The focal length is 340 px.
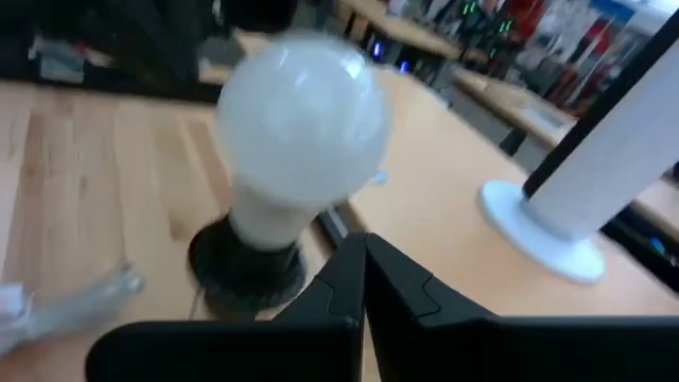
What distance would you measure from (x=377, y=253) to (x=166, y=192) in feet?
1.347

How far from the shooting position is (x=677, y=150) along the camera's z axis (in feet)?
1.838

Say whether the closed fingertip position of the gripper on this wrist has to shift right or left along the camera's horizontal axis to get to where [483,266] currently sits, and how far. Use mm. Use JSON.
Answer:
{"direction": "right", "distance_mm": 233}

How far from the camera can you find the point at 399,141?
33.29 inches

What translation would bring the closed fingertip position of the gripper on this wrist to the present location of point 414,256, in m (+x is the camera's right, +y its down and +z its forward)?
(0.106, 0.082, 0.413)

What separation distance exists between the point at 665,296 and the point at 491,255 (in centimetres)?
49.3

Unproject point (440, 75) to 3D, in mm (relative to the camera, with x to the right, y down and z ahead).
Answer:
(908, -989, 3012)

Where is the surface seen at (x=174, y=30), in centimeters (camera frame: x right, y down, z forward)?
(-5.7, -5.6, 12.1)

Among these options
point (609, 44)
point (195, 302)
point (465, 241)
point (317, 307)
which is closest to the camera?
point (317, 307)

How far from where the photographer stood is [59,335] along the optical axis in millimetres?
273

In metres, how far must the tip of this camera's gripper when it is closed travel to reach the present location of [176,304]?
0.291

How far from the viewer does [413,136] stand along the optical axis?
90.8 centimetres

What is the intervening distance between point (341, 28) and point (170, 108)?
3.249 metres

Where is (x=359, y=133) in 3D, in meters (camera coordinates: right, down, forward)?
(0.007, -0.018, 0.109)

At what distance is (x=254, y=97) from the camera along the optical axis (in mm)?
105

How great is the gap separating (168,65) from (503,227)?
2.259 feet

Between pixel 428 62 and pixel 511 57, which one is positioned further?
pixel 511 57

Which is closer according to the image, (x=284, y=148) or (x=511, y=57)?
(x=284, y=148)

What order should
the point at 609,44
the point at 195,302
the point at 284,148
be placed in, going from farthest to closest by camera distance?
the point at 609,44 → the point at 195,302 → the point at 284,148

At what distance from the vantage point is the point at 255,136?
0.105m

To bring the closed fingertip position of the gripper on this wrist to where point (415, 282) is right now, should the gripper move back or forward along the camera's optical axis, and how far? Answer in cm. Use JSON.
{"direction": "back", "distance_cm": 3.7}

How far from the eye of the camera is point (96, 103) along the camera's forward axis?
510 mm

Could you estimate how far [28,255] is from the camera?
310 millimetres

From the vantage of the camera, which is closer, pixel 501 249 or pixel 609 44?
pixel 501 249

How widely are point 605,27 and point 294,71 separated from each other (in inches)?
236.09

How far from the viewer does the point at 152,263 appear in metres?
0.352

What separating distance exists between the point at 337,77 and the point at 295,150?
27 mm
